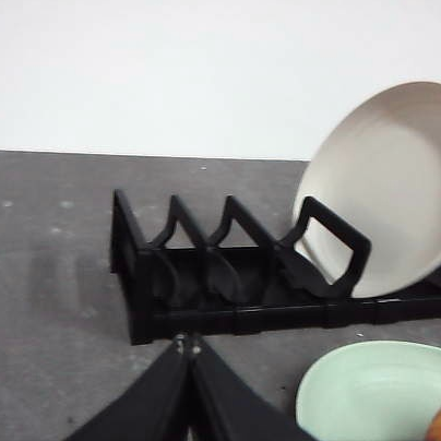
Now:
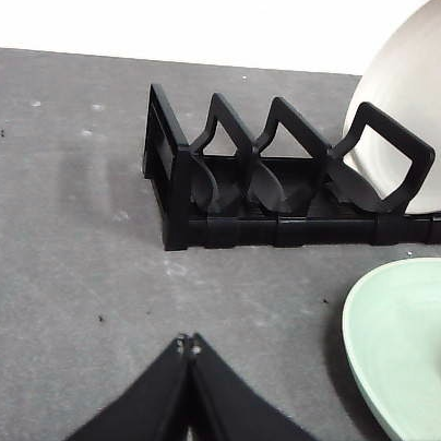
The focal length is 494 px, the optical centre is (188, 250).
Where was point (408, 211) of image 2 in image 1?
[355, 295]
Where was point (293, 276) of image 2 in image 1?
[252, 364]
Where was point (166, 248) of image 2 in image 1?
[132, 342]
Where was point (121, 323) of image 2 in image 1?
hidden
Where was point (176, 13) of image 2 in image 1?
[138, 114]
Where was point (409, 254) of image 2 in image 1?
[360, 336]
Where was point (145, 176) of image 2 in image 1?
[111, 271]
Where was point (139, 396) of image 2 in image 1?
on the gripper
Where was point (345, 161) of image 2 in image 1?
[296, 247]
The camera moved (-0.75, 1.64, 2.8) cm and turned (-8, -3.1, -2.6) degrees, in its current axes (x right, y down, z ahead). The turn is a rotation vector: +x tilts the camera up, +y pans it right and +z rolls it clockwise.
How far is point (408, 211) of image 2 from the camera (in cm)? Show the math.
Same point in image 1: (355, 295)
Lens distortion: small
Corrected for the turn = (355, 295) rotated by (8, 3.1, 2.6) degrees = (384, 234)
Shift in x = 384 - 408 = -24 px
Pixels from centre = 384 - 188 = 196 px
Depth = (focal length * move right - pixels from centre * move ahead) / shift = (494 * (-0.75) - 196 * 2.8) / (-24) = (-370.5 - 548.8) / (-24) = -919.3 / (-24) = 38.3 cm
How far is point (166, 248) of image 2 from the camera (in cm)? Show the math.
Same point in image 1: (132, 342)
Lens distortion: small
Corrected for the turn = (132, 342) rotated by (8, 3.1, 2.6) degrees = (157, 270)
Shift in y = 270 - 248 = 22 px
Pixels from centre = 270 - 250 = 20 px
Depth = (focal length * move down - pixels from centre * move ahead) / shift = (494 * 1.64 - 20 * 2.8) / 22 = (810.16 - 56) / 22 = 754.16 / 22 = 34.3 cm
